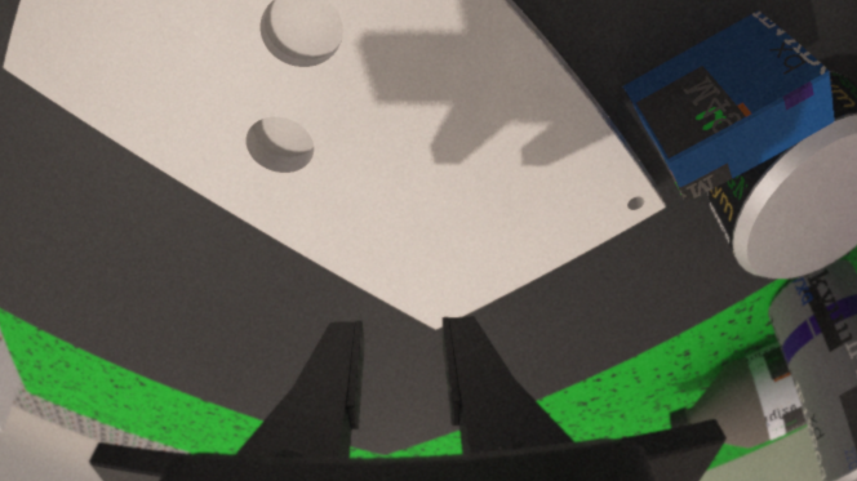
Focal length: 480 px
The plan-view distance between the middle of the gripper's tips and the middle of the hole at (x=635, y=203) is 82 mm.
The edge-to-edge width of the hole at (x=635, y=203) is 7 mm.
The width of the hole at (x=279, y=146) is 22 mm.
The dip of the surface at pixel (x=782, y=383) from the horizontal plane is 79°.
